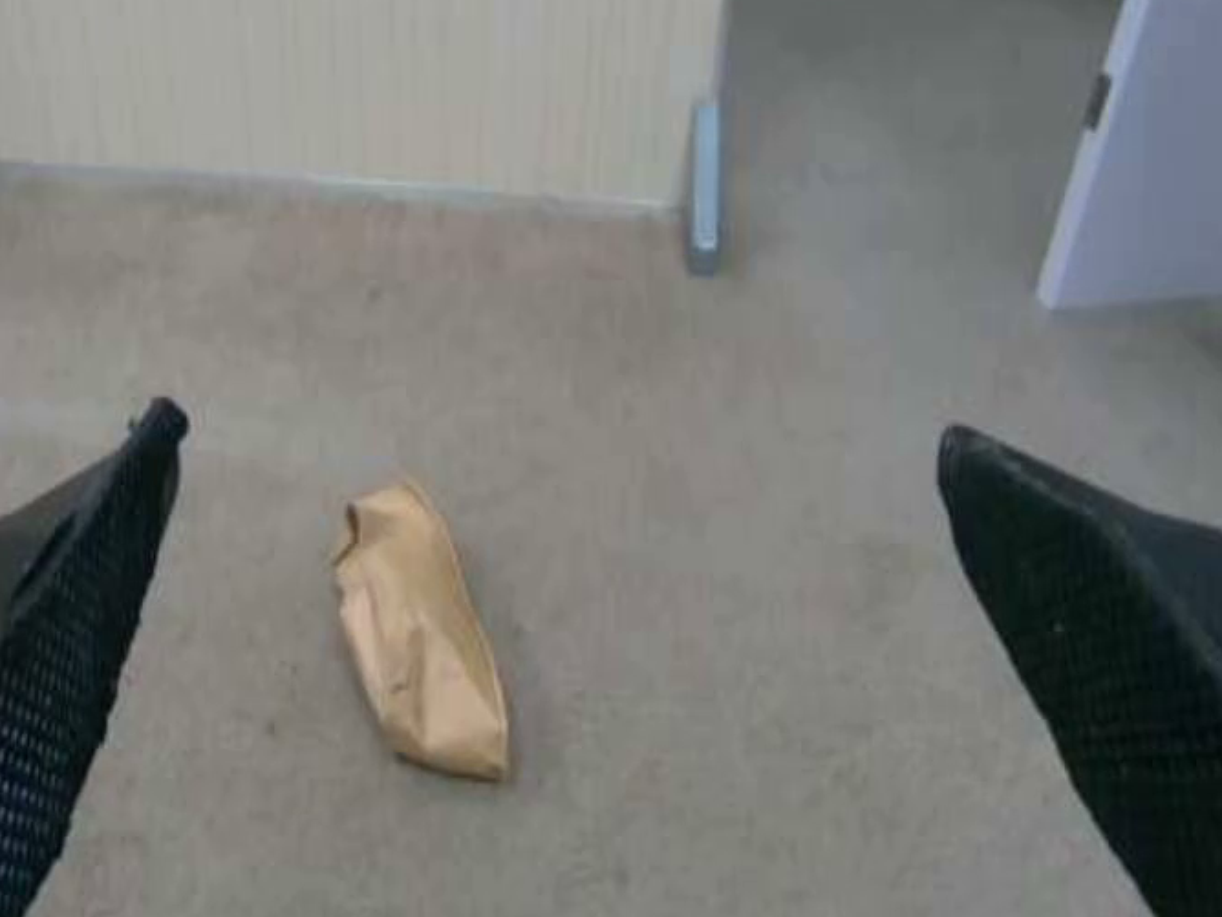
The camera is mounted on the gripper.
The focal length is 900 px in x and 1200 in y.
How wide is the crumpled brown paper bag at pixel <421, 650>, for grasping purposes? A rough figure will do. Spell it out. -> eighty-four millimetres
